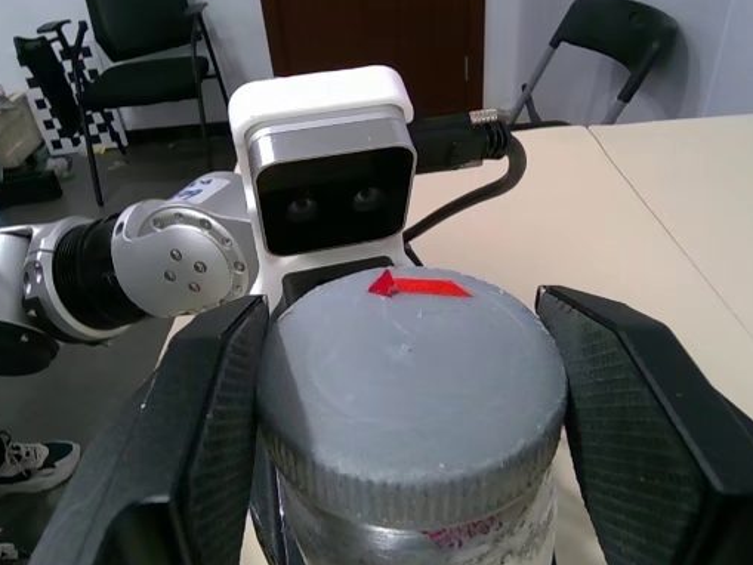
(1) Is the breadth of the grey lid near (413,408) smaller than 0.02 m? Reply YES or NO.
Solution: NO.
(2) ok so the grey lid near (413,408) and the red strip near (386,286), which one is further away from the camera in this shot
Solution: red strip
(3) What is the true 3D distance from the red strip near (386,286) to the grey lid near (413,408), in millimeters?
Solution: 26
